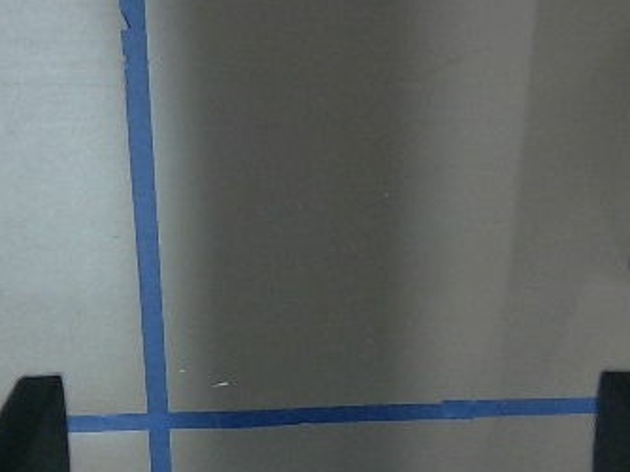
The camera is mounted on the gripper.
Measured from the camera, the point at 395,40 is 35.6 centimeters away.
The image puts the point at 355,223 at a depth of 39.2 centimeters.
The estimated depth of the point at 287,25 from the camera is 34.9 centimeters.
